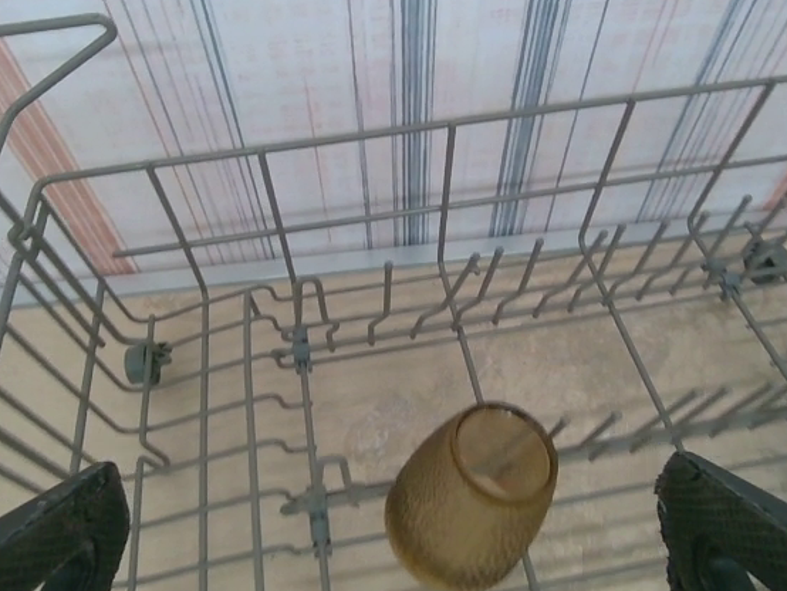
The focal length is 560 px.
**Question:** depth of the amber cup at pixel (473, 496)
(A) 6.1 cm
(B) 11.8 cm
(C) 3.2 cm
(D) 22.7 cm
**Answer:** D

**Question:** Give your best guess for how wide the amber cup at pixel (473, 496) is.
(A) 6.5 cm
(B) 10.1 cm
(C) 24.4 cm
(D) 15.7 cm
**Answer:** A

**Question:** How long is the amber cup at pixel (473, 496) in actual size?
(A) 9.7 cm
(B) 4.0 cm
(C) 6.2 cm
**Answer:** A

